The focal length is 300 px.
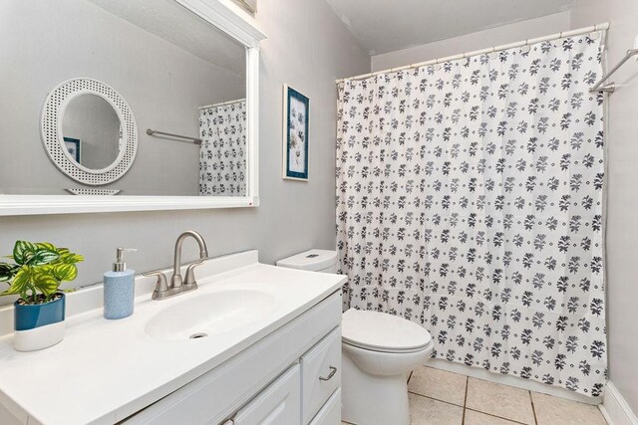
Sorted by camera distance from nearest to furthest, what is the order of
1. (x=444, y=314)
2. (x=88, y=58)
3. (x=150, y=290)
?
(x=88, y=58)
(x=150, y=290)
(x=444, y=314)

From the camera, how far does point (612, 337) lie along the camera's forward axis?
1520mm

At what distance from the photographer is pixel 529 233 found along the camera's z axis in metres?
1.71

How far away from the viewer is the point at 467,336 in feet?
6.19

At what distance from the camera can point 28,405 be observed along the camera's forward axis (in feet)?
1.51

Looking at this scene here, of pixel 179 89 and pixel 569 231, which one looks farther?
pixel 569 231

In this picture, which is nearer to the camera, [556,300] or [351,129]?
[556,300]

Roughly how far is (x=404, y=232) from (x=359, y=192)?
430 mm

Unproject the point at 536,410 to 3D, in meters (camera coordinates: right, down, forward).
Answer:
(1.17, 1.06, 1.59)

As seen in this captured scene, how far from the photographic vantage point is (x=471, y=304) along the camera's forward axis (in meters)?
1.87

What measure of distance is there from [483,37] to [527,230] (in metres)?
1.71

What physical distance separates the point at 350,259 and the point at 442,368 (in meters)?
0.94

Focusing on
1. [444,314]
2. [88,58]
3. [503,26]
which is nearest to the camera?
[88,58]

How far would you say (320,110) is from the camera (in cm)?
204

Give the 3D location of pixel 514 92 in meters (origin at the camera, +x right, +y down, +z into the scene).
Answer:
(1.15, -0.71, 1.74)

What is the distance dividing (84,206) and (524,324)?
2176 mm

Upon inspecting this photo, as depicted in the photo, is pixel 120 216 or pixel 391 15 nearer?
pixel 120 216

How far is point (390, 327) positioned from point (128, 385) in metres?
1.29

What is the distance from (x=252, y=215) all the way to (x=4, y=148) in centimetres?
87

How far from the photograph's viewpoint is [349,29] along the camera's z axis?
2.38m

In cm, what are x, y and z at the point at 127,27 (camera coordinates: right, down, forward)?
(-61, -59, 94)

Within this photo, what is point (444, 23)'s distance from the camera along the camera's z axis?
232cm

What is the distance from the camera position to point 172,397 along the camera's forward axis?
21.3 inches
